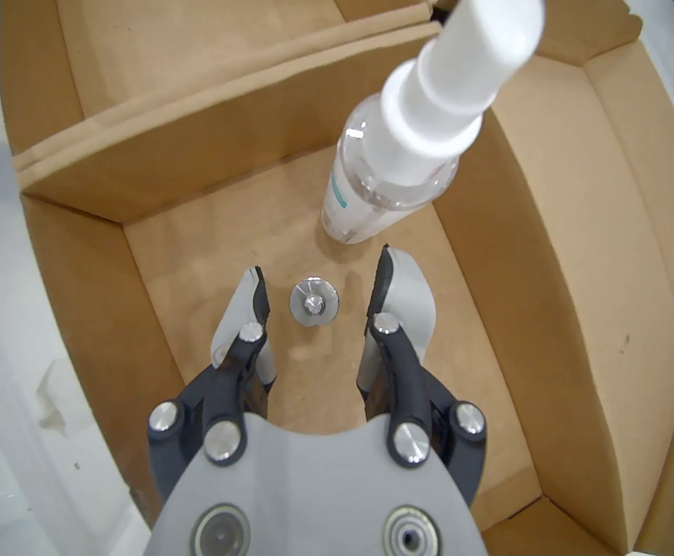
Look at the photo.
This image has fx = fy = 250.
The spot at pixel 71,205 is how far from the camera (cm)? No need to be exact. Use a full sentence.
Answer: From the lens, the spot at pixel 71,205 is about 12 centimetres away.
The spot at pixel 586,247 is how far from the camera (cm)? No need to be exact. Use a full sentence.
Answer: From the lens, the spot at pixel 586,247 is about 13 centimetres away.
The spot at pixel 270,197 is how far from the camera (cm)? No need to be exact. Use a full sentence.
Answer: From the lens, the spot at pixel 270,197 is about 17 centimetres away.
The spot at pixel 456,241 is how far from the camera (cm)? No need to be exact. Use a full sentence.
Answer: From the lens, the spot at pixel 456,241 is about 18 centimetres away.
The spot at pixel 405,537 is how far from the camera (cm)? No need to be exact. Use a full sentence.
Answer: From the lens, the spot at pixel 405,537 is about 4 centimetres away.
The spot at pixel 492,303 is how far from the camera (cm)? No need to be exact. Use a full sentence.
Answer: From the lens, the spot at pixel 492,303 is about 17 centimetres away.
